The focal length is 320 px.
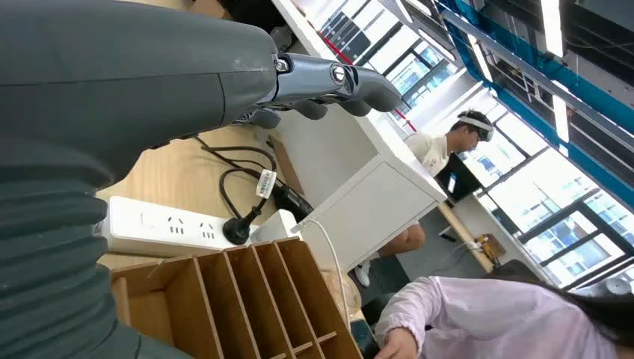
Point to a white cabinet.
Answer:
(374, 203)

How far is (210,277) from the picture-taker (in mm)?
287

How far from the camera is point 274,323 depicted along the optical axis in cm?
26.7

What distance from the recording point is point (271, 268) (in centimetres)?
31.3
